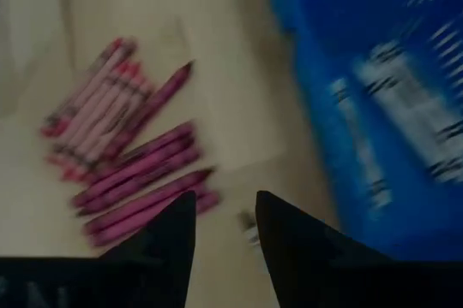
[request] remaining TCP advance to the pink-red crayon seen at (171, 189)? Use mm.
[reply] 61 millimetres
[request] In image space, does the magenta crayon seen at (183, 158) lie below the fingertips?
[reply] no
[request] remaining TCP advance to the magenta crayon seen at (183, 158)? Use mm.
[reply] 72 millimetres
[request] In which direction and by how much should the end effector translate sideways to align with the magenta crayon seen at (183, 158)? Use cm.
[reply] 2.3 centimetres to the left
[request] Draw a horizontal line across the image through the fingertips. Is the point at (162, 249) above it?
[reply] no
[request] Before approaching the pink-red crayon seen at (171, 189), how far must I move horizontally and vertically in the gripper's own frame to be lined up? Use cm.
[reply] 3.0 centimetres to the left; 2.4 centimetres down
